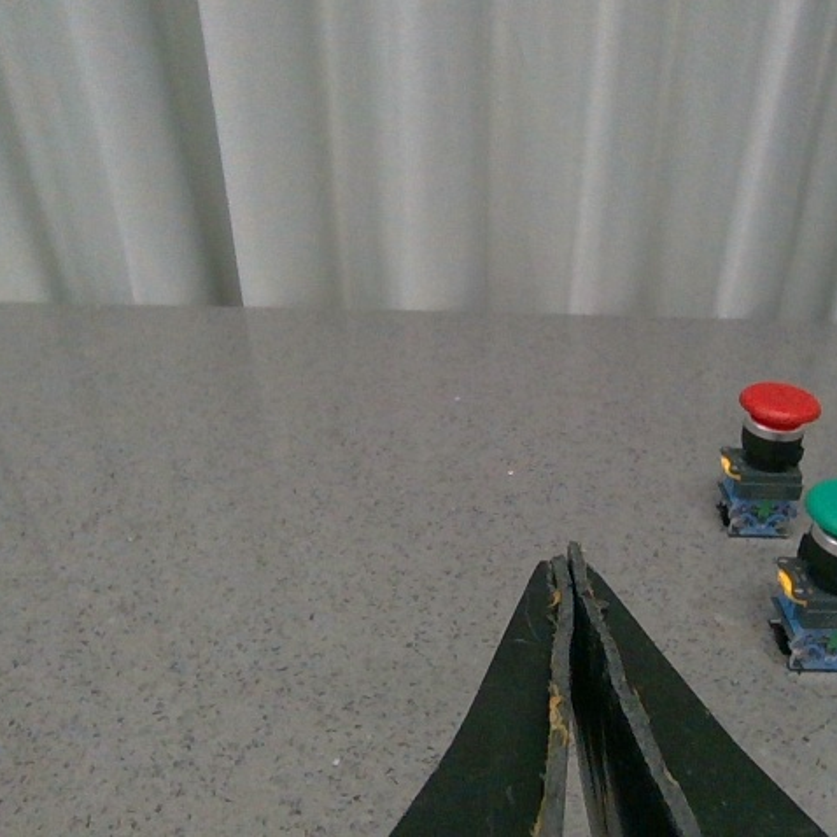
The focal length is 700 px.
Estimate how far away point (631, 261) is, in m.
0.657
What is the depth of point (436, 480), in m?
0.415
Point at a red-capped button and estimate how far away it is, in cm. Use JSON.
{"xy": [778, 407], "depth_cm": 34.0}
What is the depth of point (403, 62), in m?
0.570
